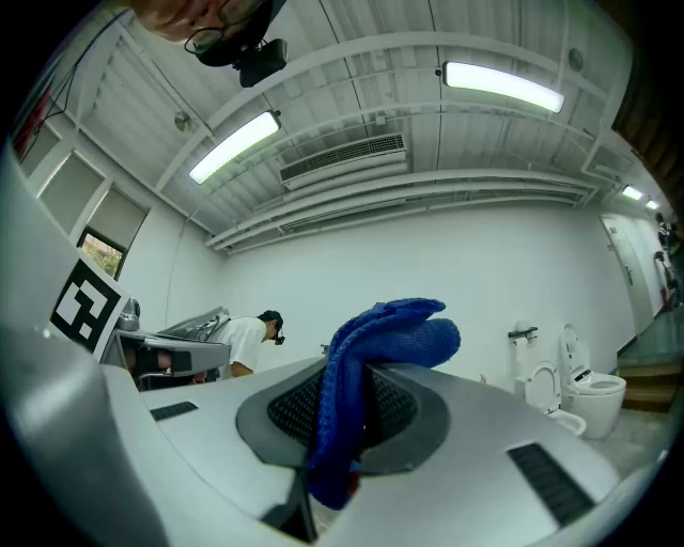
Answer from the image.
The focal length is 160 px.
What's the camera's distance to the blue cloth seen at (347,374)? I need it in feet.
0.3 ft
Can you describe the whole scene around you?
I'm in a white-walled room with bright lights and an air vent on the ceiling, and a blue knitted-looking cloth is in front of me. A person in a white shirt is leaning over on the left, near a window and a black-and-white marker, and there are bathroom fixtures on the right. Part of another person's face shows at the top edge.
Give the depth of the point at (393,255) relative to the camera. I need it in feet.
5.9 ft
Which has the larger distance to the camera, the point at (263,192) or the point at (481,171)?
the point at (263,192)
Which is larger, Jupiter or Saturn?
Jupiter
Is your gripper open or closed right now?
Closed on something blue
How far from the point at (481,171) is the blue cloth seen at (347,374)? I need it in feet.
7.4 ft
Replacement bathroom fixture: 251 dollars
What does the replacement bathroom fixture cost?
251 dollars
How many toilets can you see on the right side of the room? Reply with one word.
Two
